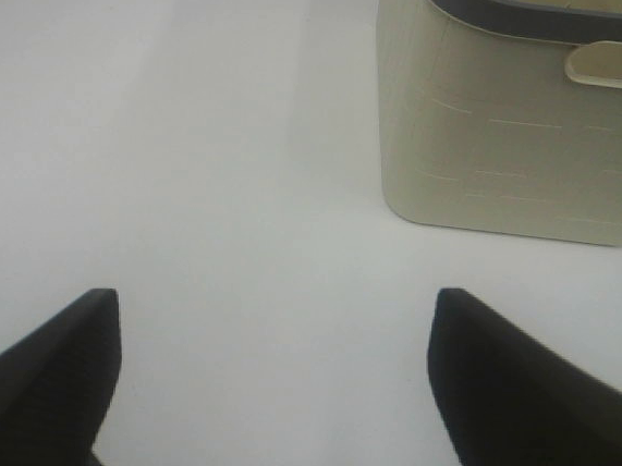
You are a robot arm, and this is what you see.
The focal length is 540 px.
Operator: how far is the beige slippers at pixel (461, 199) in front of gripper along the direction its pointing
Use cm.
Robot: I can't find the beige slippers in this picture.
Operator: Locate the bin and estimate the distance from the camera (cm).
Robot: (494, 129), 35 centimetres
